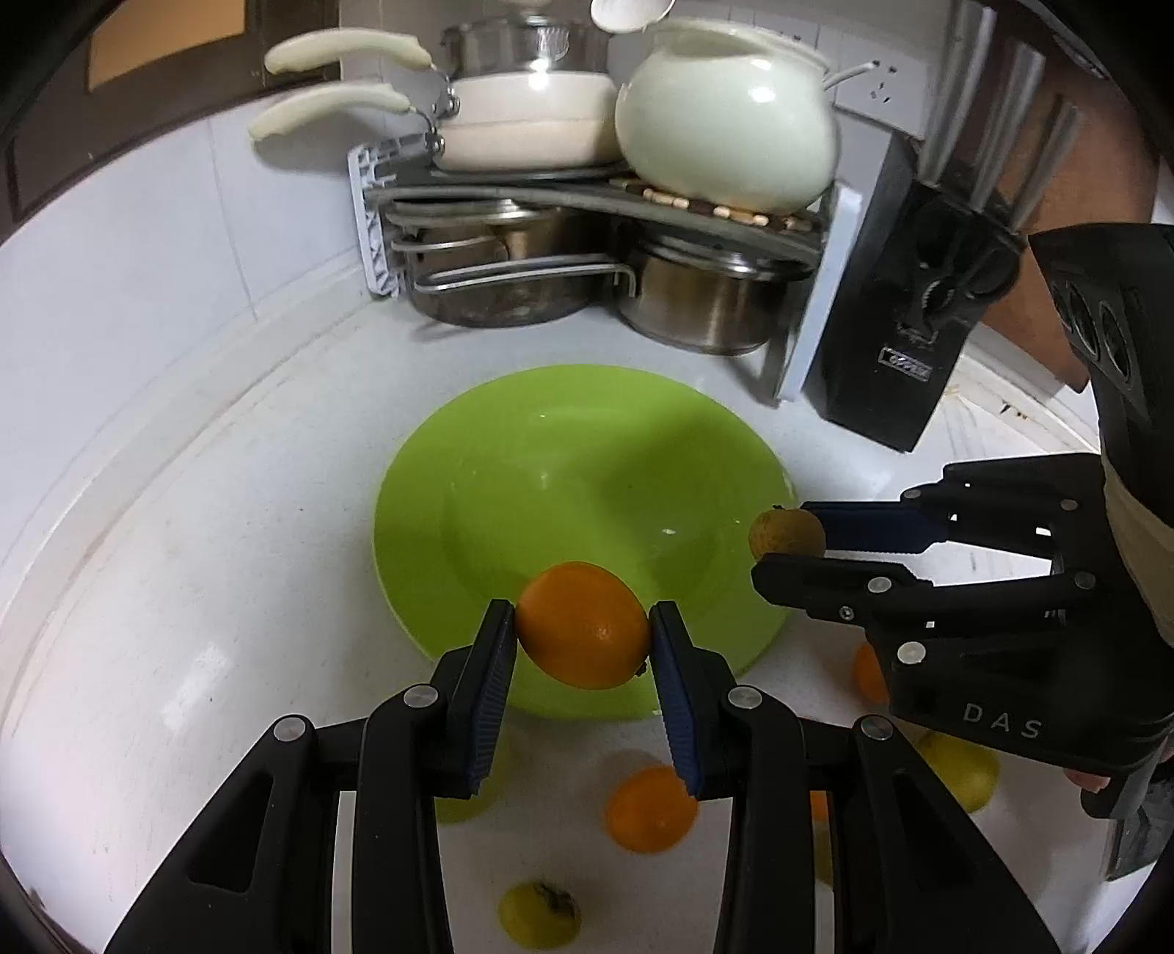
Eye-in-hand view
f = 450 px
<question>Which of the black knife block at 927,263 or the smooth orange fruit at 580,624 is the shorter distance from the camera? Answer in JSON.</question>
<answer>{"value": "smooth orange fruit"}</answer>
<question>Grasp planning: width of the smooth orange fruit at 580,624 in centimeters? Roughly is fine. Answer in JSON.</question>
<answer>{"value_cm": 4}</answer>
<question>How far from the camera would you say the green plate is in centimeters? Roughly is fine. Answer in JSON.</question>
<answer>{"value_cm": 26}</answer>
